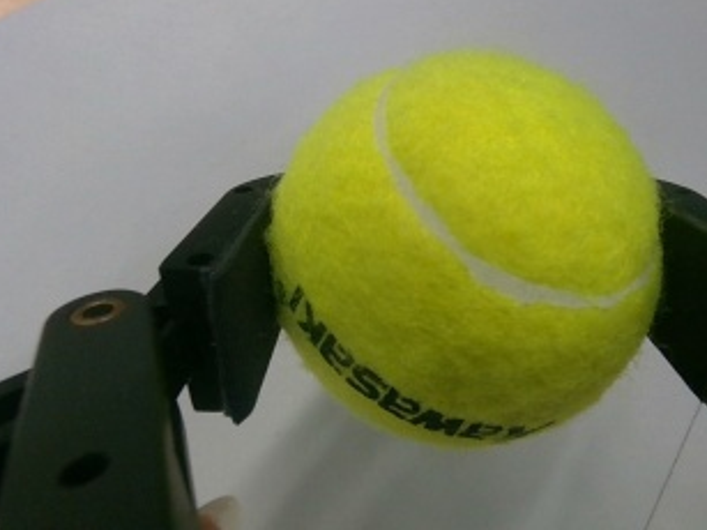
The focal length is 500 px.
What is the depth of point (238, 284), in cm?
8.2
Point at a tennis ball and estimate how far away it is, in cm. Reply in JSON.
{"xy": [466, 247], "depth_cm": 6.9}
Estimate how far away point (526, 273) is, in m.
0.070
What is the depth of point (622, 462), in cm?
15.3
